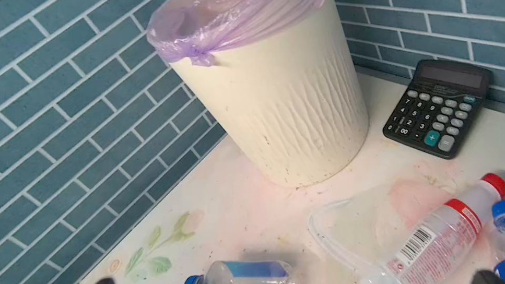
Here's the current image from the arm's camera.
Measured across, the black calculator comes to 11.3 centimeters.
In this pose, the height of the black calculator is 3.8 centimeters.
